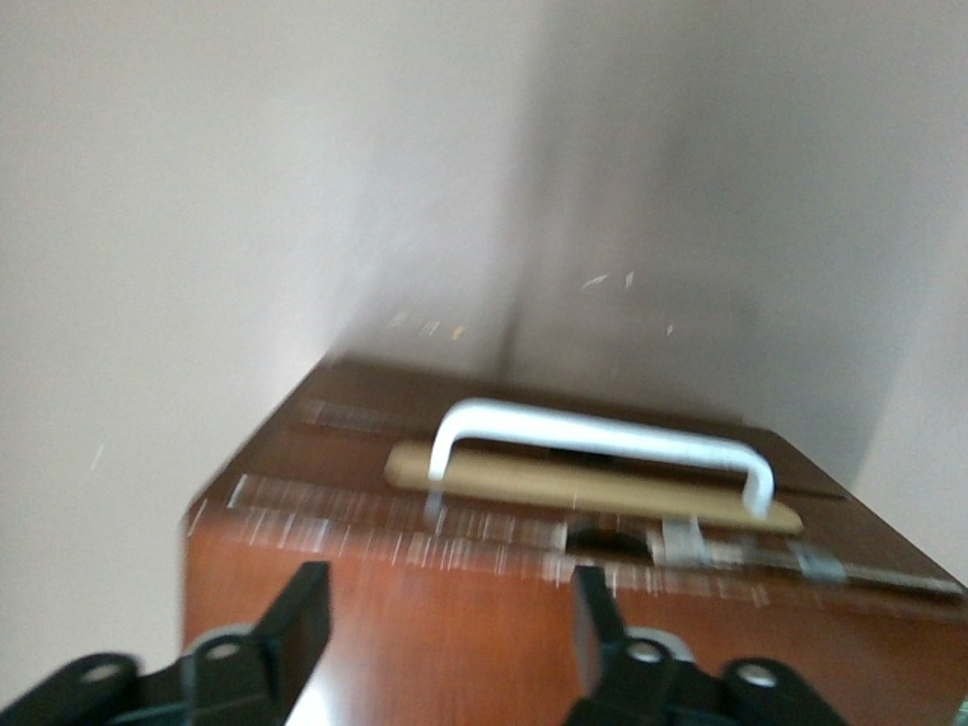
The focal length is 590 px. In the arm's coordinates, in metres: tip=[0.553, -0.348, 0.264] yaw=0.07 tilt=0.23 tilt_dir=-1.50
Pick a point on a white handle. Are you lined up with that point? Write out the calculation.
White handle: at (475, 416)
Where the gripper would land: (465, 429)
Offset right in the picture ≈ 0.004 m
Offset up in the picture ≈ 0.006 m
Picture right, in the arm's axes = (cos(yaw), sin(yaw)) = (cos(0.07), sin(0.07)) = (0.998, 0.070)
Picture up, in the arm's axes = (-sin(yaw), cos(yaw)) = (-0.070, 0.998)
Move = offset right × picture right + offset up × picture up = 0.004 × (0.998, 0.070) + 0.006 × (-0.070, 0.998) = (0.004, 0.006) m
Target = tip + move = (0.553, -0.348) + (0.004, 0.006) = (0.557, -0.342) m
Distance to move = √(0.004² + 0.006²) = 0.007 m
Lined up (within 0.02 m)? 0.007 < 0.02, so yes
